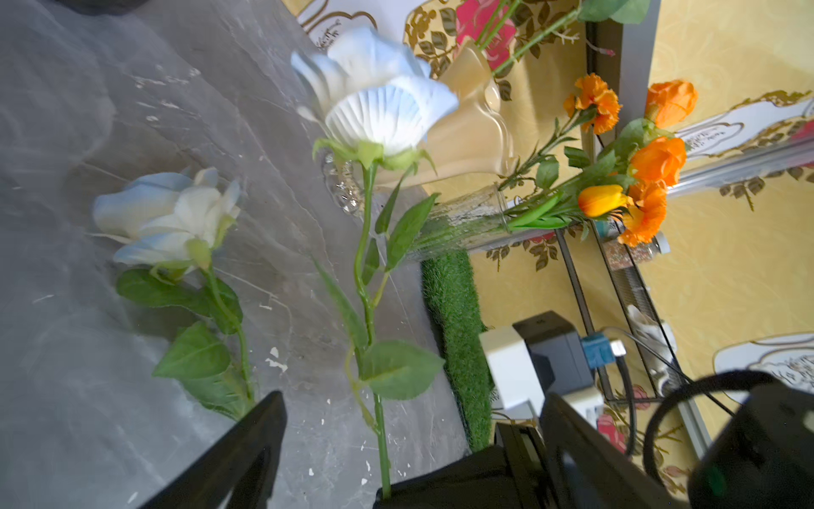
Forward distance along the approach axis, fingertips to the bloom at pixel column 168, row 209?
0.093 metres or so.
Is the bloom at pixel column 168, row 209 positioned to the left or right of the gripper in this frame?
Pretty sure it's left.
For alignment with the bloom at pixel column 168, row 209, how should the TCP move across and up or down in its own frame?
It's 0.139 metres to the left and 0.032 metres up.
